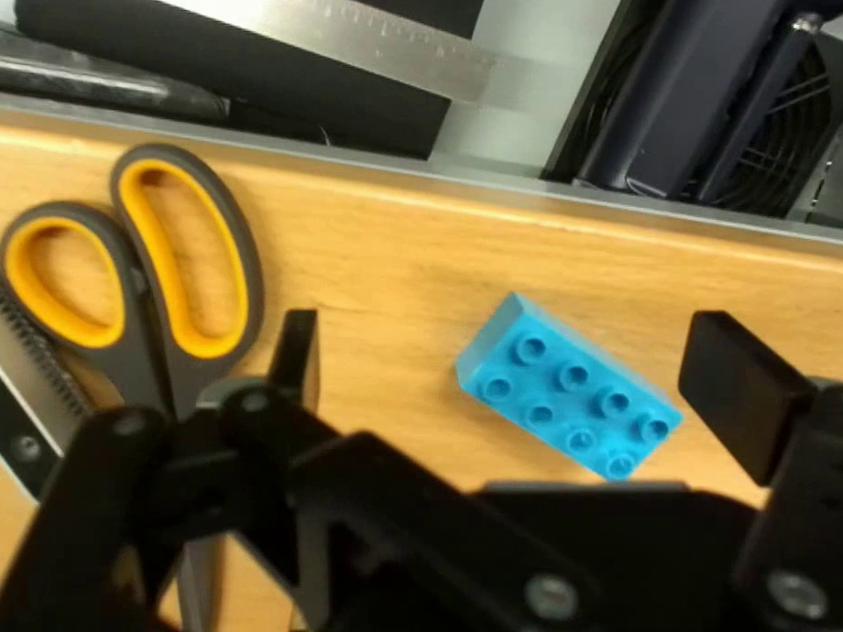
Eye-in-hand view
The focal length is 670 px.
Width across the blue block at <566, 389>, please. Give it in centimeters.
Close to 3.5 cm.

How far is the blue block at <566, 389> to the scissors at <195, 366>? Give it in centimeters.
roughly 11.9 cm

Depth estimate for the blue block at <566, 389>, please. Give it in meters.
Estimated at 0.211 m.

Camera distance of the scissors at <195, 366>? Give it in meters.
About 0.218 m from the camera.

